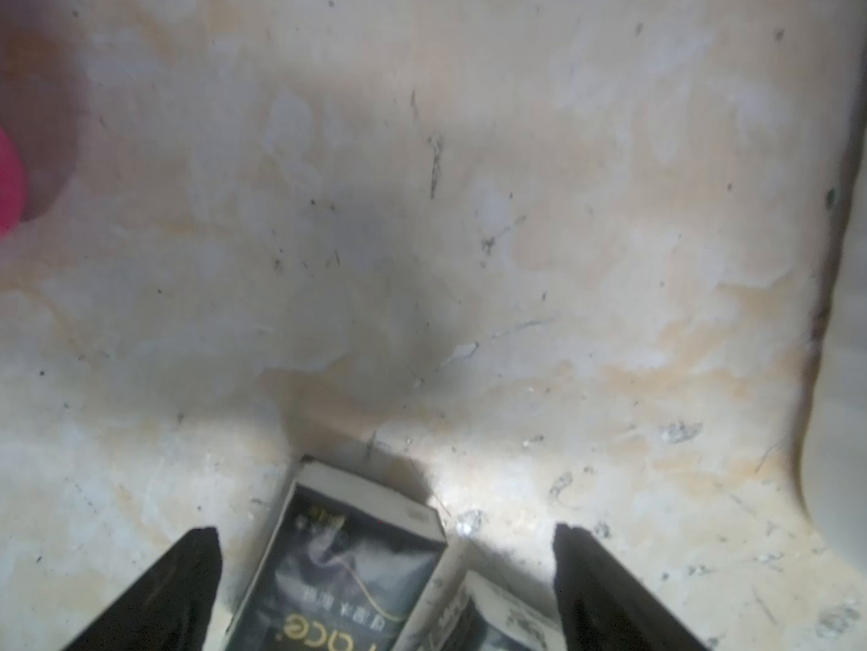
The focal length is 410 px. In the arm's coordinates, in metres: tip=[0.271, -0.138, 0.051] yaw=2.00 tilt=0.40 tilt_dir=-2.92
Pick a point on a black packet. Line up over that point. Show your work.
Black packet: pixel (356, 544)
Where the gripper would land: (386, 487)
Gap right in the picture ≈ -0.009 m
Gap up in the picture ≈ -0.010 m
Picture right, in the arm's axes = (cos(yaw), sin(yaw)) = (cos(2.00), sin(2.00)) = (-0.416, 0.909)
Picture up, in the arm's axes = (-sin(yaw), cos(yaw)) = (-0.909, -0.416)
Move = gap right × picture right + gap up × picture up = -0.009 × (-0.416, 0.909) + (-0.010) × (-0.909, -0.416) = (0.013, -0.004) m
New position = tip + move = (0.271, -0.138) + (0.013, -0.004) = (0.284, -0.142) m
Length of the move = √(0.013² + (-0.004)²) = 0.014 m
Lined up before moving (within 0.02 m)? 0.014 < 0.02, so yes
